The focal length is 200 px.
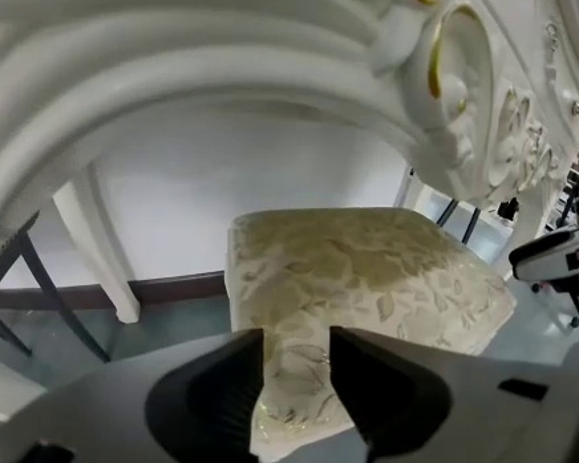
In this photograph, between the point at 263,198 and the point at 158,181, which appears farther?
the point at 263,198

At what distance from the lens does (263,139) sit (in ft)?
1.420

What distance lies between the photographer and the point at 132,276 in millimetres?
486

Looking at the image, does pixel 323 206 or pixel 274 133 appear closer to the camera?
pixel 274 133

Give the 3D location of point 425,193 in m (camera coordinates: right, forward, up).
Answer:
(0.459, 0.591, 0.132)

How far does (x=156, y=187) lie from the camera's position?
40.0 centimetres

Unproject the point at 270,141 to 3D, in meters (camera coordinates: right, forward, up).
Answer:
(-0.045, 0.439, 0.209)

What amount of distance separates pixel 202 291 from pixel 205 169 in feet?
1.244

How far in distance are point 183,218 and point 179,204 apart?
0.037m

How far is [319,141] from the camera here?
1.570 ft

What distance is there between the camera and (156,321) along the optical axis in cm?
50.2

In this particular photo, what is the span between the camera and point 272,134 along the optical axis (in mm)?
433

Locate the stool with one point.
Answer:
(384, 275)

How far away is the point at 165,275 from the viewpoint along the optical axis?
0.526 metres

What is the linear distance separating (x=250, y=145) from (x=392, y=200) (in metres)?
0.550

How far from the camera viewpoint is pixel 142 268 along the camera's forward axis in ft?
1.598

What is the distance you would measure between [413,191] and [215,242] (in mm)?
655

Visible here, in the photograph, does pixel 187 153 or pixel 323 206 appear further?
pixel 323 206
